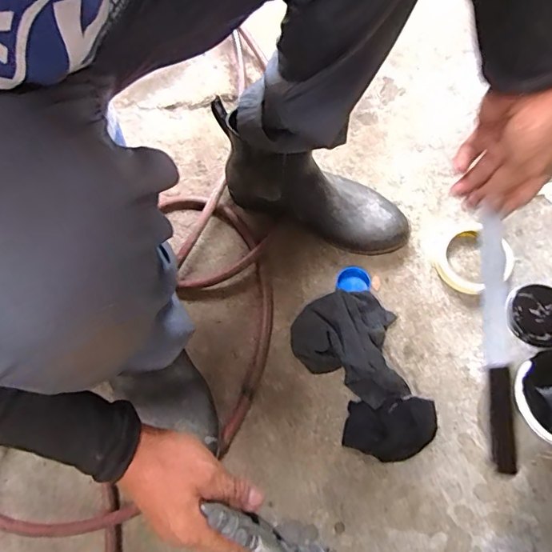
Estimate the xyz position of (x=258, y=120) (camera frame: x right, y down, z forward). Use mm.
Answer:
(-19, -168, 503)

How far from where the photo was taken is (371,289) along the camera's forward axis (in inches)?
24.76

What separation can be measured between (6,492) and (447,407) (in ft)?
1.711

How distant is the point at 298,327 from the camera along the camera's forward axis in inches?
23.32

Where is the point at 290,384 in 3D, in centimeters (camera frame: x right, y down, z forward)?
(1.8, 13.5, 57.9)

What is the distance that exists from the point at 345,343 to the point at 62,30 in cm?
43.8

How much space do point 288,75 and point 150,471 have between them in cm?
39.7

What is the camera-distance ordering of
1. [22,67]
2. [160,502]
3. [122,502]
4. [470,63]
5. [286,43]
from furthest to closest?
[470,63]
[122,502]
[286,43]
[160,502]
[22,67]

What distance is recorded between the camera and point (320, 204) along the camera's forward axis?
608 mm

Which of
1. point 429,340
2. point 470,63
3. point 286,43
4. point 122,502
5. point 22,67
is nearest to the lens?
point 22,67

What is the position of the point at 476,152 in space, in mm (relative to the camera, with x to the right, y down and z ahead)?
(192, -119, 448)

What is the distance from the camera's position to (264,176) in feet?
1.914

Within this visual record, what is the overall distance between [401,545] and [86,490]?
0.355 m

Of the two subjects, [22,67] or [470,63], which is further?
[470,63]

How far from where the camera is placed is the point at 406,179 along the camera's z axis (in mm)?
692

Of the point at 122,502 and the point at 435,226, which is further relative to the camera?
the point at 435,226

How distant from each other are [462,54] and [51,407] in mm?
800

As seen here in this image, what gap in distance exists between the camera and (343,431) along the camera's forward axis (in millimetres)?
556

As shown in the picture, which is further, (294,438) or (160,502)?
(294,438)

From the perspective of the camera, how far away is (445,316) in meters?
0.610

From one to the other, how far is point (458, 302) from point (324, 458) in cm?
26.6

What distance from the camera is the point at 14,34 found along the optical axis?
7.67 inches

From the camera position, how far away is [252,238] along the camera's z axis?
25.95 inches
